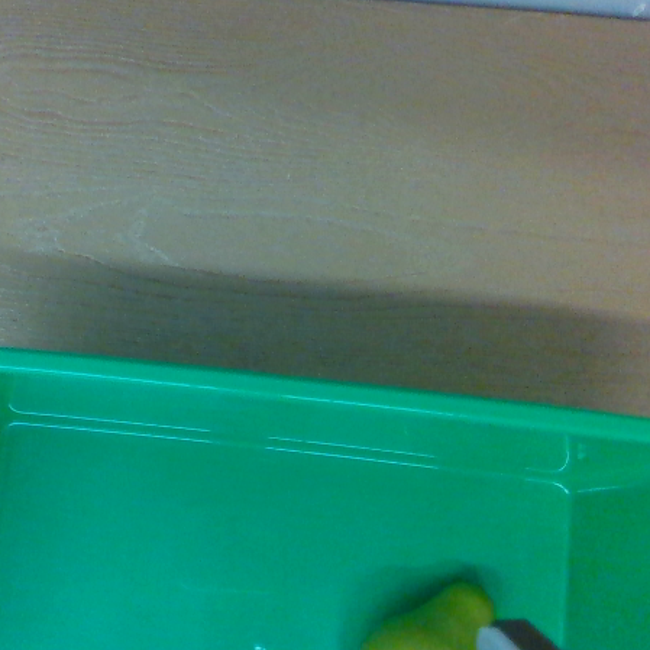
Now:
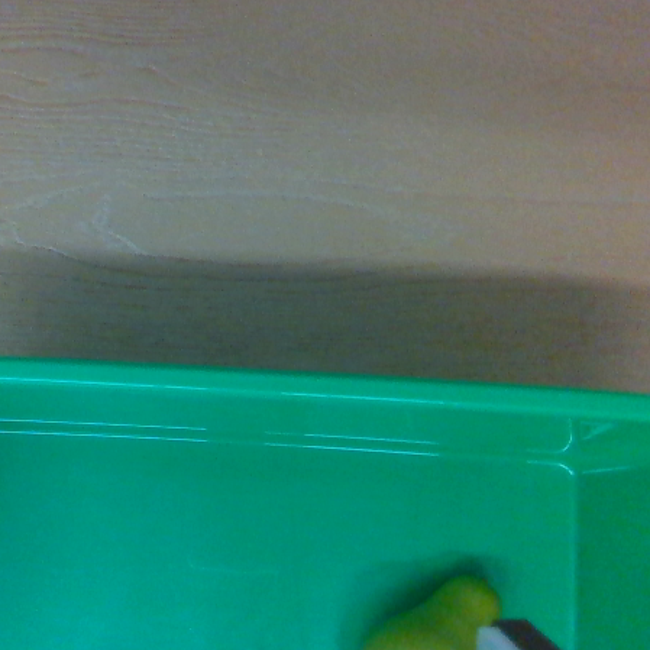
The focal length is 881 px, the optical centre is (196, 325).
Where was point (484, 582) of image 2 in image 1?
[480, 589]
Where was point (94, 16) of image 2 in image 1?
[140, 43]
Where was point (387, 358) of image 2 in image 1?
[398, 375]
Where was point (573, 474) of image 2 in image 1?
[569, 492]
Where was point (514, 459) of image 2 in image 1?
[513, 476]
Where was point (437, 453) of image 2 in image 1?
[441, 467]
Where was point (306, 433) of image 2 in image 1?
[319, 441]
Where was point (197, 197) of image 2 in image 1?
[227, 215]
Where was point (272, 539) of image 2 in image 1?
[283, 539]
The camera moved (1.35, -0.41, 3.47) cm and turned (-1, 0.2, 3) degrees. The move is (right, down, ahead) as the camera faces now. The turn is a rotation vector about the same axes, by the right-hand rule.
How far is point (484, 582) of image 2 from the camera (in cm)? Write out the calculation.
Match in image 1: (480, 589)
Lens distortion: small
Corrected for the turn = (480, 589) rotated by (1, -0.2, -3) degrees = (488, 557)
Disparity in y = 557 - 582 = -25 px
Pixels from centre = 557 - 325 = 232 px
Depth = (focal length × move down - pixels from centre × move ahead) / disparity = (881 × (-0.41) - 232 × 3.47) / (-25) = (-361.21 - 805.04) / (-25) = -1166.25 / (-25) = 46.6 cm
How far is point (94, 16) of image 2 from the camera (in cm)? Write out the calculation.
Match in image 1: (140, 43)
Lens distortion: small
Corrected for the turn = (140, 43) rotated by (1, -0.2, -3) degrees = (121, 29)
Disparity in x = 121 - 94 = 27 px
Pixels from centre = 121 - 196 = -75 px
Depth = (focal length × move right - pixels from centre × move ahead) / disparity = (881 × 1.35 - (-75) × 3.47) / 27 = (1189.35 - (-260.25)) / 27 = 1449.6 / 27 = 53.7 cm
